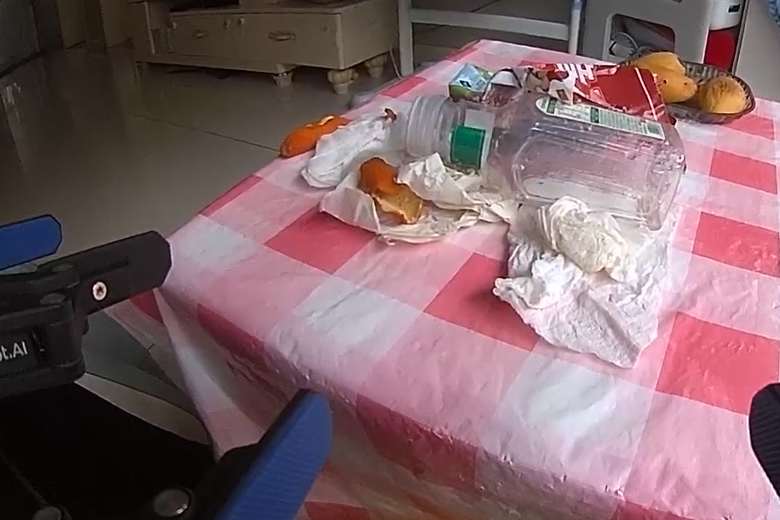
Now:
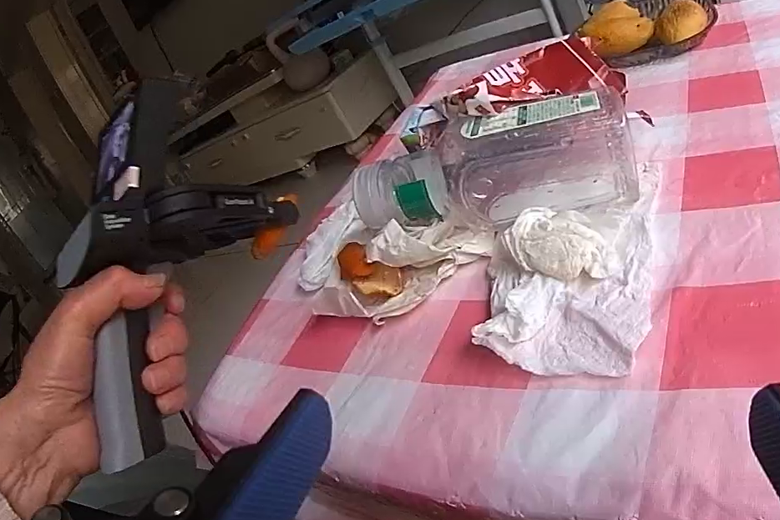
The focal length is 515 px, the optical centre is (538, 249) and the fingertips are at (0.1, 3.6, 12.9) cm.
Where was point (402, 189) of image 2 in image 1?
[459, 130]
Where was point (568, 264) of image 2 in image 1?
[595, 258]
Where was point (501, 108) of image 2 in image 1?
[577, 100]
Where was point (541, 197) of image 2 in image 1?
[578, 191]
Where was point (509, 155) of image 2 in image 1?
[570, 143]
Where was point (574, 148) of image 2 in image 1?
[631, 162]
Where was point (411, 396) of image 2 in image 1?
[410, 322]
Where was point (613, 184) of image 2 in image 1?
[637, 207]
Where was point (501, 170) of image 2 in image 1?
[556, 154]
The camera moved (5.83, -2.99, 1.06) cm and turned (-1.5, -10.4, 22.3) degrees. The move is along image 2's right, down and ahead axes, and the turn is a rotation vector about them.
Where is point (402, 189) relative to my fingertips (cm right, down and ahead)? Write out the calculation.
In image 1: (459, 130)
Lens distortion: small
Without the rotation = (459, 130) rotated by (1.5, 10.4, -22.3) degrees = (509, 139)
Shift in x = 509 - 402 = 107 px
Pixels from centre = 509 - 538 = -29 px
Depth = (focal length * move right - pixels from centre * move ahead) / shift = (515 * 5.83 - (-29) * 1.06) / 107 = (3002.45 - (-30.74)) / 107 = 3033.19 / 107 = 28.3 cm
Right of the camera ≈ -7.7 cm
Down from the camera ≈ -3.4 cm
Offset = (right, down, depth) - fingertips = (-7.7, -3.4, 28.3) - (0.1, 3.6, 12.9) = (-7.8, -7.0, 15.4) cm
Between the fingers? no
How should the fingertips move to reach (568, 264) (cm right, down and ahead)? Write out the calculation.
In image 1: (595, 258)
Lens distortion: small
Without the rotation = (595, 258) rotated by (1.5, 10.4, -22.3) degrees = (687, 203)
Shift in x = 687 - 568 = 119 px
Pixels from centre = 687 - 538 = 149 px
Depth = (focal length * move right - pixels from centre * move ahead) / shift = (515 * 5.83 - 149 * 1.06) / 119 = (3002.45 - 157.94) / 119 = 2844.51 / 119 = 23.9 cm
Right of the camera = (x - centre x) * depth / focal length = (568 - 538) * 23.9 / 515 = 1.4 cm
Down from the camera = (y - centre y) * depth / focal length = (264 - 249) * 23.9 / 515 = 0.7 cm
Offset = (right, down, depth) - fingertips = (1.4, 0.7, 23.9) - (0.1, 3.6, 12.9) = (1.3, -2.9, 11.0) cm
Between the fingers? no
